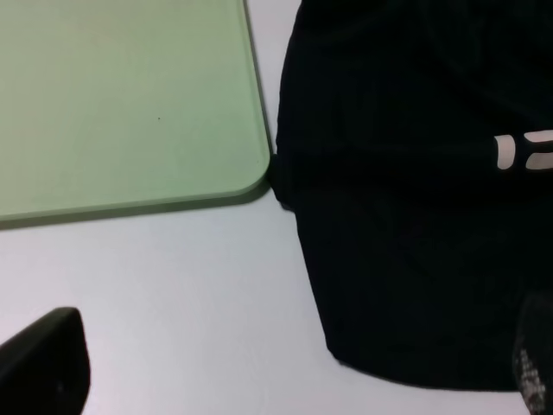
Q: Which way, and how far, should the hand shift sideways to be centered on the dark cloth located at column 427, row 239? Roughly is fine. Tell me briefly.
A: Should be 109 mm right.
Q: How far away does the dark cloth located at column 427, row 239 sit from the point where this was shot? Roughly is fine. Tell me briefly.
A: The dark cloth located at column 427, row 239 sits about 400 mm away.
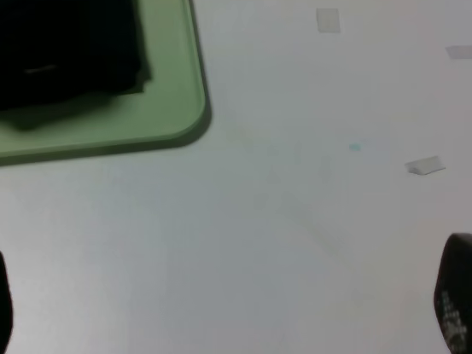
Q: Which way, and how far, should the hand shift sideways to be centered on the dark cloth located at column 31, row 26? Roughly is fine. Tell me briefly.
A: Should be 121 mm left.
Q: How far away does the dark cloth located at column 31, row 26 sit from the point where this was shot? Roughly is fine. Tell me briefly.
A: The dark cloth located at column 31, row 26 sits about 361 mm away.
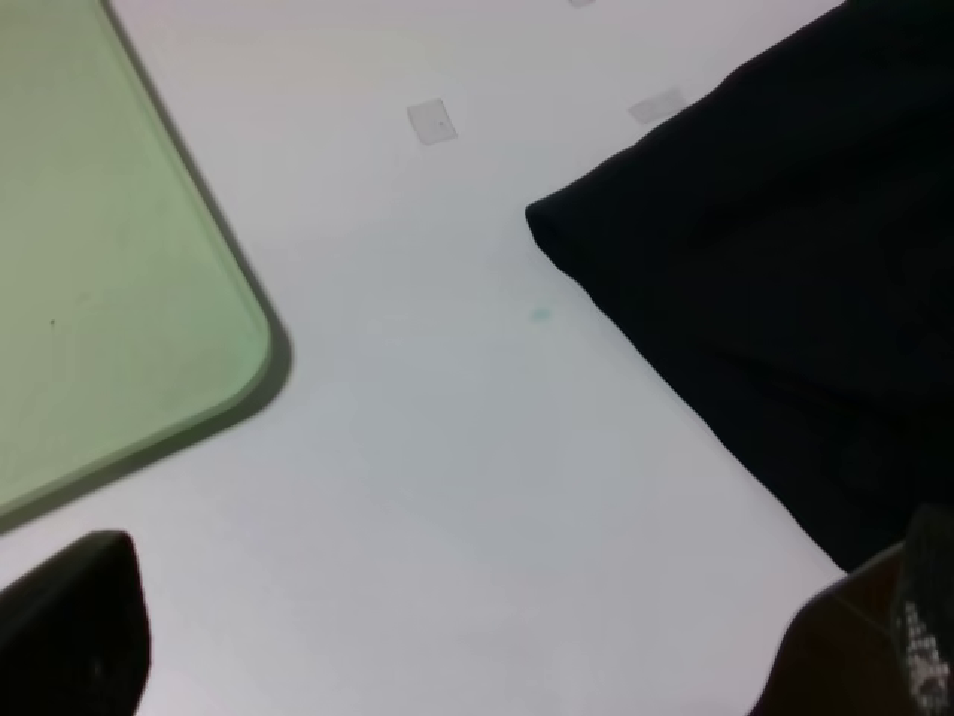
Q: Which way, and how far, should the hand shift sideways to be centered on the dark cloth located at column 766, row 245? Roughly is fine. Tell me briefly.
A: Should be 133 mm right.
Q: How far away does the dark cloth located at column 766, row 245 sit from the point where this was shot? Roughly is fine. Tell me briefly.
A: The dark cloth located at column 766, row 245 sits about 434 mm away.
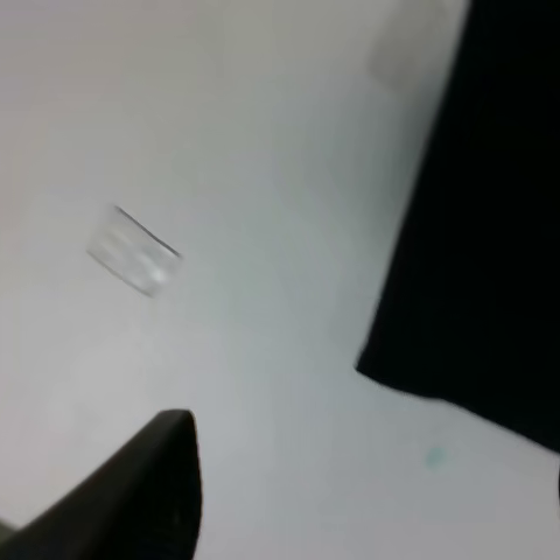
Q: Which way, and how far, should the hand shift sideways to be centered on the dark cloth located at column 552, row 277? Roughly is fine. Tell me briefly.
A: Should be 67 mm right.
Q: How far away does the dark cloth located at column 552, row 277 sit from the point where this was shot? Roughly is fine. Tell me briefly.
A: The dark cloth located at column 552, row 277 sits about 249 mm away.
